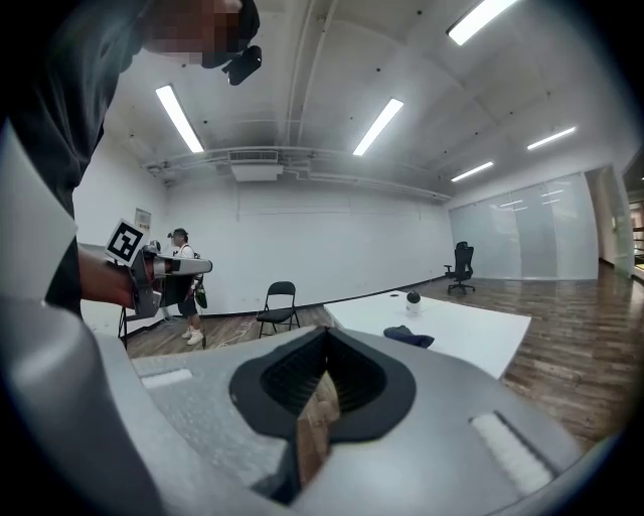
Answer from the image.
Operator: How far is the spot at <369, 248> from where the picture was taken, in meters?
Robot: ~3.440 meters
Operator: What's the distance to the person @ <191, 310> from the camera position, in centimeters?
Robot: ~158.8 centimeters
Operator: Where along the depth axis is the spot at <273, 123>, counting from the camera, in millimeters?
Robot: ~1861 millimeters
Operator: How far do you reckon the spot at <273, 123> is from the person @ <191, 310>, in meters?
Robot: ~2.986 meters
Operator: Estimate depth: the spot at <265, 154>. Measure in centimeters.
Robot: ~204.0 centimeters
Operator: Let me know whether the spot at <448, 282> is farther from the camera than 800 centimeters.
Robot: nope
